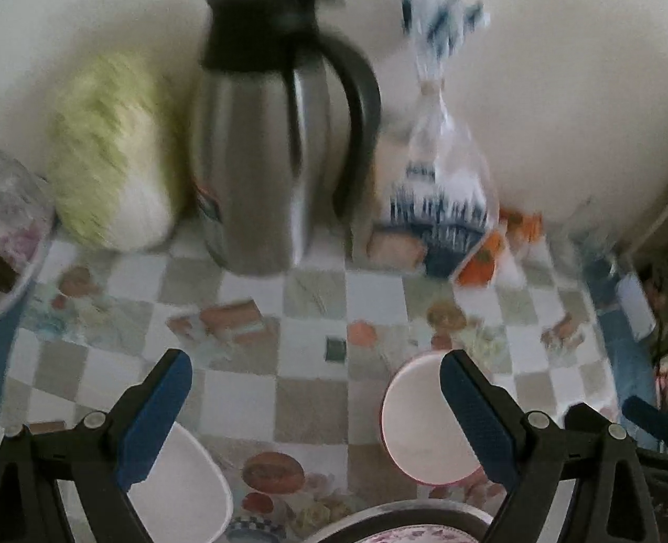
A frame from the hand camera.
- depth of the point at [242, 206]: 26.2 centimetres
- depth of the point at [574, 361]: 34.5 centimetres
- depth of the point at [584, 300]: 40.9 centimetres
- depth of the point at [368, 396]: 28.9 centimetres
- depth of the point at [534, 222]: 41.4 centimetres
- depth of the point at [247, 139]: 21.6 centimetres
